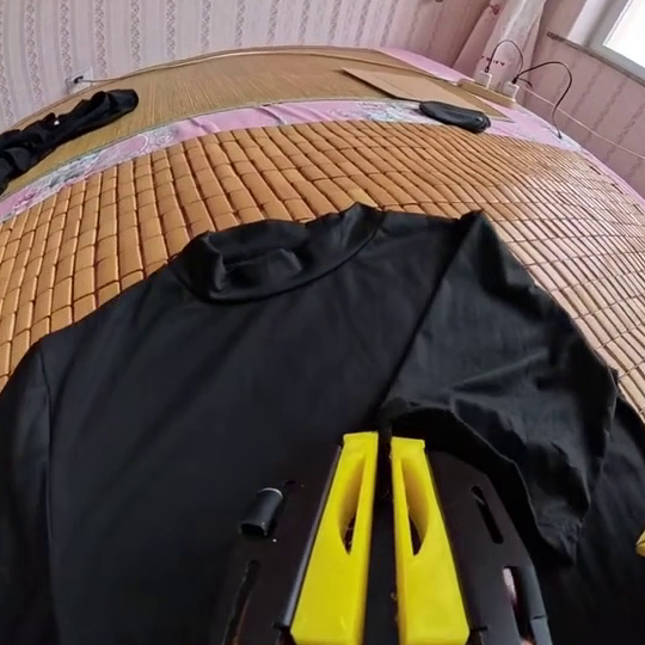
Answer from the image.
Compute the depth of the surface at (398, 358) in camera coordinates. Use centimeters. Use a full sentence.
Seen from the camera, the surface at (398, 358) lies at a depth of 24.1 cm.

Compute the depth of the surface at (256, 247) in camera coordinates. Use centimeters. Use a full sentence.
Seen from the camera, the surface at (256, 247) lies at a depth of 29.1 cm.

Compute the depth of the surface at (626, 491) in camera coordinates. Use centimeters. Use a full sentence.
Seen from the camera, the surface at (626, 491) lies at a depth of 16.6 cm.

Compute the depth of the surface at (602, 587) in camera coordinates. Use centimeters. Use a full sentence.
Seen from the camera, the surface at (602, 587) lies at a depth of 12.2 cm.

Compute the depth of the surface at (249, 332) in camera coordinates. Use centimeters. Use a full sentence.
Seen from the camera, the surface at (249, 332) lies at a depth of 24.7 cm.

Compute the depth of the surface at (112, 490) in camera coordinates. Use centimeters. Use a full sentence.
Seen from the camera, the surface at (112, 490) lies at a depth of 16.7 cm.

